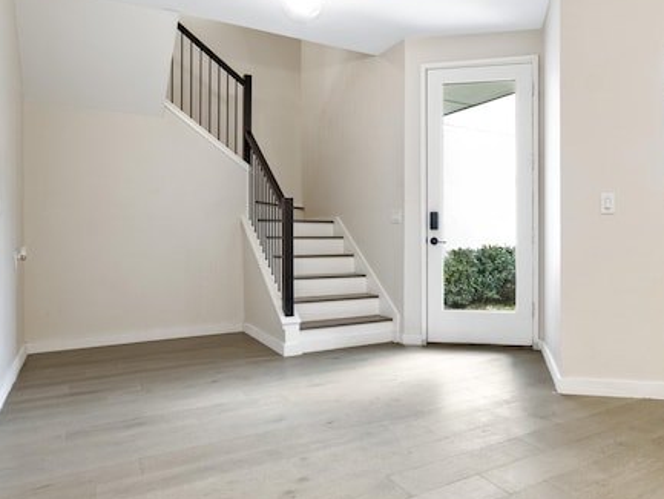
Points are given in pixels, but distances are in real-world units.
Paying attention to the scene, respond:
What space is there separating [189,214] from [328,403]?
2786 mm

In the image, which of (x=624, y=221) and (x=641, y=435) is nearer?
(x=641, y=435)

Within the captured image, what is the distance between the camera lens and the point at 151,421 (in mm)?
2742

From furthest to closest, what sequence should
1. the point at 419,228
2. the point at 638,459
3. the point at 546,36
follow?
the point at 419,228 → the point at 546,36 → the point at 638,459

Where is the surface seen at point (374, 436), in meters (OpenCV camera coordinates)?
(0.22, 0.90, 2.39)

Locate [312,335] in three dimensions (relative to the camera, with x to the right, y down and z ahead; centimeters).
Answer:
(-15, 71, 416)

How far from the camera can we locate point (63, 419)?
2.81 metres

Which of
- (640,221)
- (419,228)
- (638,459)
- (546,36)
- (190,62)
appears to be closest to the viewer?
(638,459)

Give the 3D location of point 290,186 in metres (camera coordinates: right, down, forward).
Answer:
(-0.53, -0.86, 6.72)

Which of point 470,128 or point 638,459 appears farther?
point 470,128

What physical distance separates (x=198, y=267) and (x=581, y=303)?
3572 millimetres

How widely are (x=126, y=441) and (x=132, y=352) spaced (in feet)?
6.47

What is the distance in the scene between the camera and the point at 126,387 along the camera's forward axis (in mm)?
3361

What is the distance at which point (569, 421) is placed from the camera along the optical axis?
2.44 metres

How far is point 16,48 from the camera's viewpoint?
3.81 m

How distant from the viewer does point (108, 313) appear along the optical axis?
15.4 feet

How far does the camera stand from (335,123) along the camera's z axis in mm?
5566

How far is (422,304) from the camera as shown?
429 cm

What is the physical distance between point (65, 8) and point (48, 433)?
118 inches

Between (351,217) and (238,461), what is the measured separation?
3323 millimetres

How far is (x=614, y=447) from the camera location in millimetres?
2117

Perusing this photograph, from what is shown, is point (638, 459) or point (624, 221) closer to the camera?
point (638, 459)

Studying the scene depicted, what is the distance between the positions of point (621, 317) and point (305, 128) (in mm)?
4560
